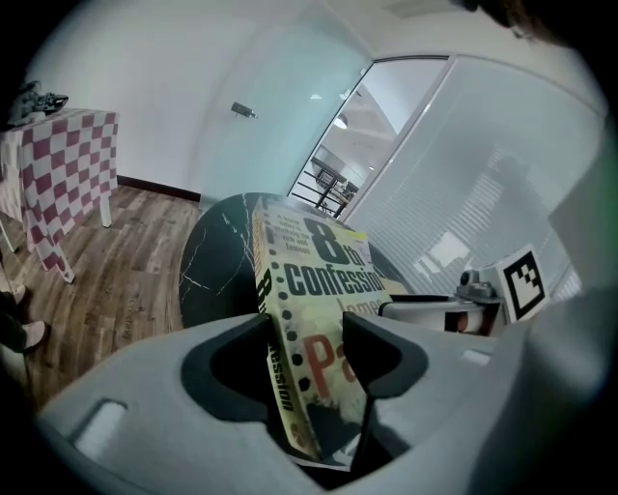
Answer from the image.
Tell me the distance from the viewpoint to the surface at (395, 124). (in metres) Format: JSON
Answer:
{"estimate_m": 1.751}
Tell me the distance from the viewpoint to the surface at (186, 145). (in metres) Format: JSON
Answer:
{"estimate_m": 0.897}
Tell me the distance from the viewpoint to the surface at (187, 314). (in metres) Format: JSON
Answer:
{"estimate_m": 0.113}
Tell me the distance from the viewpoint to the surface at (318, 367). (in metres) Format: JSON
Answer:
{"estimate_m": 0.078}
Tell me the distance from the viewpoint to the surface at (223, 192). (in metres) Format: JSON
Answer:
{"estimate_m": 1.355}
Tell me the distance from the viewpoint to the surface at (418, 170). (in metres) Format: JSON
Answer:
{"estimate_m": 0.645}
